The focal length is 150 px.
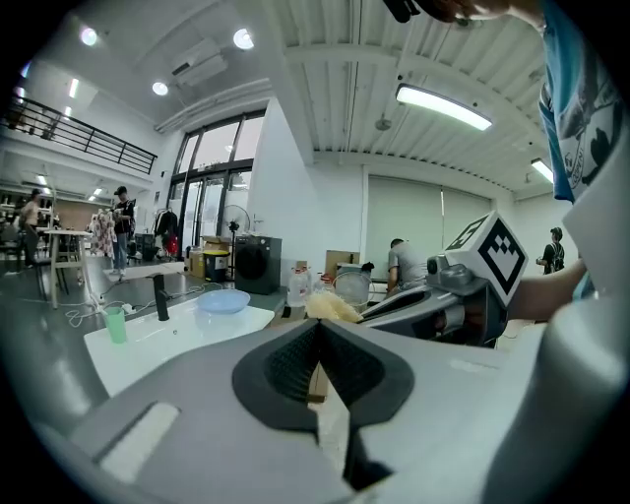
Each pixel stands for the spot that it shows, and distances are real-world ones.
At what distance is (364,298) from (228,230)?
3200 mm

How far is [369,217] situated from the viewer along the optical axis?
270.3 cm

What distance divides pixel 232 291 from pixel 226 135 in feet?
15.889

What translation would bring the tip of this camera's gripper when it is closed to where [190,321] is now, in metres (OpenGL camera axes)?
(-0.476, -0.216, -0.314)

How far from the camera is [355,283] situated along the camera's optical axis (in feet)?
6.683

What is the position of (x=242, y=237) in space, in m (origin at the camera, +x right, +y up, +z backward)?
(-1.091, 0.173, -2.069)

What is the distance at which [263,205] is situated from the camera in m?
2.824

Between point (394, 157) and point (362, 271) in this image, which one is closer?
point (362, 271)

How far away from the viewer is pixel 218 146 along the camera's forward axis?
329.5cm

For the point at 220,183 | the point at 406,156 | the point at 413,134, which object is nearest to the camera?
the point at 413,134

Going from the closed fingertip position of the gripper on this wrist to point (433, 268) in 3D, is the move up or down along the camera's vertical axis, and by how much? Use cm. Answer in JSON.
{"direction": "up", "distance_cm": 3.0}

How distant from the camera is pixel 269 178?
2.818 meters

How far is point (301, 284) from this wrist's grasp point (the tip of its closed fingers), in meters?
1.949

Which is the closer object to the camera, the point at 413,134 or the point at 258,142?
the point at 413,134

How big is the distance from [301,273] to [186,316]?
164.6 centimetres

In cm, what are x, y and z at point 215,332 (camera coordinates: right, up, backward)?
(-34.4, -28.3, -41.0)

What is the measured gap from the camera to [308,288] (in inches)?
83.98

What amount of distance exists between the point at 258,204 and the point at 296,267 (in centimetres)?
149.6

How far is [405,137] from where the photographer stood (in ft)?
5.889

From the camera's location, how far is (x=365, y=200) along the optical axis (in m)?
2.564

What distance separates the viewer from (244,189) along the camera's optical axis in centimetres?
318.9

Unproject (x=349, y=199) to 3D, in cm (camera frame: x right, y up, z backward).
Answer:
(62.1, 92.5, -262.8)

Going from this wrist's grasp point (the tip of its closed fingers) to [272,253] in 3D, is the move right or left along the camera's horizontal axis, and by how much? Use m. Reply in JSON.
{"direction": "left", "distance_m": 0.647}

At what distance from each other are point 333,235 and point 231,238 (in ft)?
7.150

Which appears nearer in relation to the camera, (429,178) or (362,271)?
(362,271)

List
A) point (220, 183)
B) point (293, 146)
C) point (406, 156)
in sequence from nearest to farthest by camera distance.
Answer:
point (406, 156) → point (293, 146) → point (220, 183)

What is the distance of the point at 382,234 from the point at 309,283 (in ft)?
5.410
